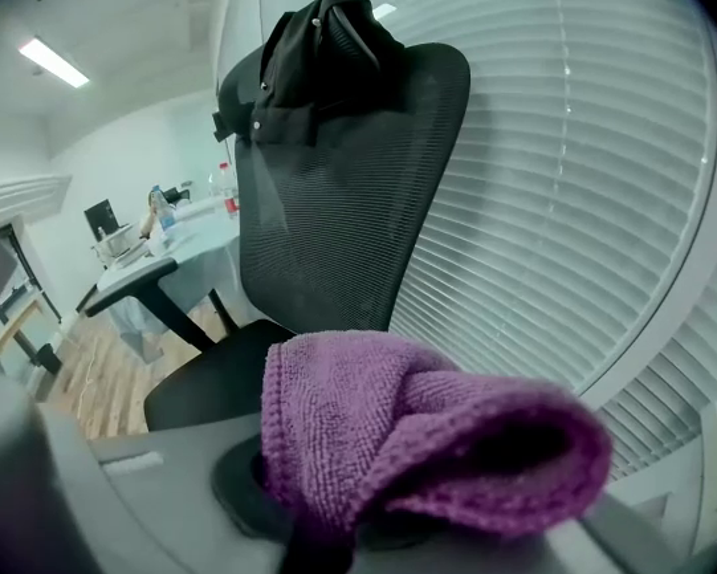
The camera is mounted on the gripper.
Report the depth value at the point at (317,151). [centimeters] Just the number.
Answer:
28.6
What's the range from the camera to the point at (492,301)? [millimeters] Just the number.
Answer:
283
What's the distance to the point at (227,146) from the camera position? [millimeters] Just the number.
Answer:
2610
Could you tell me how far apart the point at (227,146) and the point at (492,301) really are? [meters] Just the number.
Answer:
4.108
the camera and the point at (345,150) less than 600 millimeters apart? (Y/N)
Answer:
Y
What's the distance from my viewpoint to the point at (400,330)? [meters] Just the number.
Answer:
0.505
